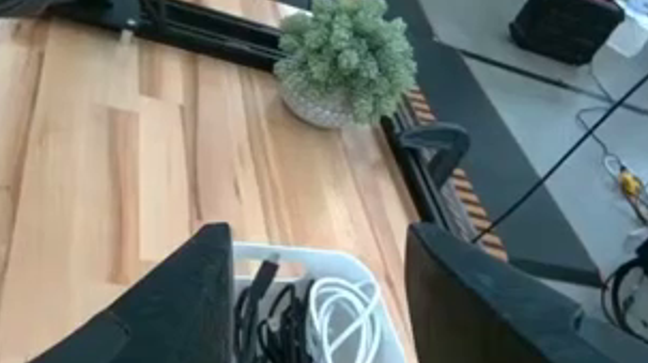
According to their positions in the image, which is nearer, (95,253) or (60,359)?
(60,359)

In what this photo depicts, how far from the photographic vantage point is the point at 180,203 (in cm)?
58.8

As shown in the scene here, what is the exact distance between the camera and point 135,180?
1.907ft

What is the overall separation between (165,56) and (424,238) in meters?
0.679

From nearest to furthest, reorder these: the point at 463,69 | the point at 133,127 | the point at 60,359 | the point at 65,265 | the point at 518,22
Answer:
the point at 60,359 < the point at 65,265 < the point at 133,127 < the point at 463,69 < the point at 518,22

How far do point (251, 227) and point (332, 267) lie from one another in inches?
4.87

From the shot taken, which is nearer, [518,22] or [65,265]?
[65,265]

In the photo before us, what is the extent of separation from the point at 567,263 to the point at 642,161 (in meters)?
1.237

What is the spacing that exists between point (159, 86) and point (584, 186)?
8.765 ft

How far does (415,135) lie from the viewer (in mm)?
789

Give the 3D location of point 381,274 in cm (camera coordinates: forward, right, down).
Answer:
(64.4, 5.0, 8.3)

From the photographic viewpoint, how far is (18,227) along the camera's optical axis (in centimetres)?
48.9

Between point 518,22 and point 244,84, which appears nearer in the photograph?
point 244,84

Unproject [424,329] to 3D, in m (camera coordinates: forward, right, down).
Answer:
(0.099, 0.013, 0.020)

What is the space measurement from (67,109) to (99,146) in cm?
5.1

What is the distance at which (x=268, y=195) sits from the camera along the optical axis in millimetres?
651

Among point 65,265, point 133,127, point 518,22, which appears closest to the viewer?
point 65,265

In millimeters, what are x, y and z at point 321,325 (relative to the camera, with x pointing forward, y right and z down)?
(472, -3, 95)

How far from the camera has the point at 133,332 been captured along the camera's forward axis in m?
0.070

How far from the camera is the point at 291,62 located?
0.719 meters

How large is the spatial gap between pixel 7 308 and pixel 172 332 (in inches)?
16.66

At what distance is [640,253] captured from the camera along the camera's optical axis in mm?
2554

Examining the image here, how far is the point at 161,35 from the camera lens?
29.50 inches
